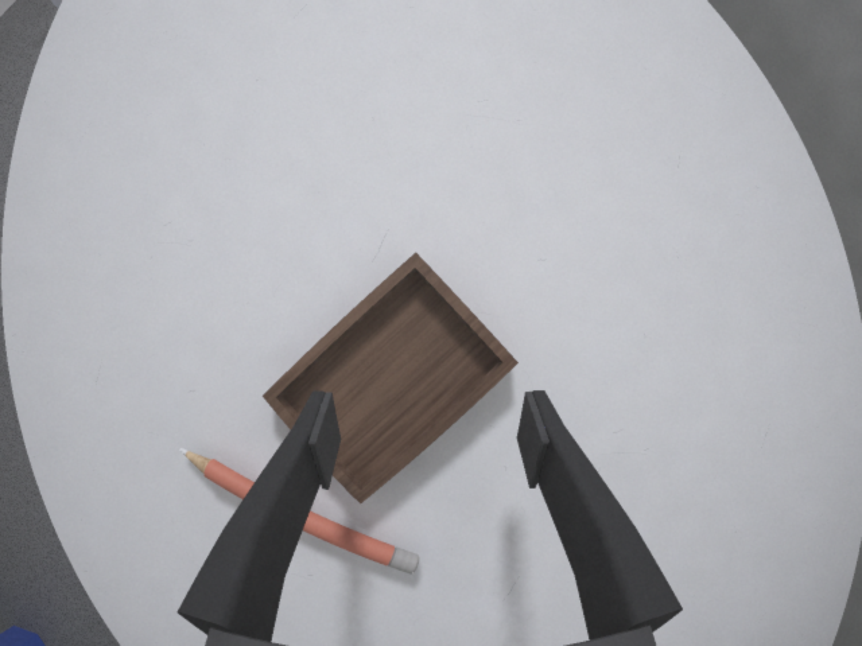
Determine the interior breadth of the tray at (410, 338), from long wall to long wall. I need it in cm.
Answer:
5
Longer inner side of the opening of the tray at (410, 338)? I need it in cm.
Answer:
8
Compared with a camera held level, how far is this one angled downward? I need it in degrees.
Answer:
86
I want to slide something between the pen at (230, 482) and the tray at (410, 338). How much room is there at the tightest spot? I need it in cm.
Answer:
2
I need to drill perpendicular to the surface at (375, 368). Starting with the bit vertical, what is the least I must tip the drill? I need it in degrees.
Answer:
0
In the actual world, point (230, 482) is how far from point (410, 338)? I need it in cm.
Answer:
11
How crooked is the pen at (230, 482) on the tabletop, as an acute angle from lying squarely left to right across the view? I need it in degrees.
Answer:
23
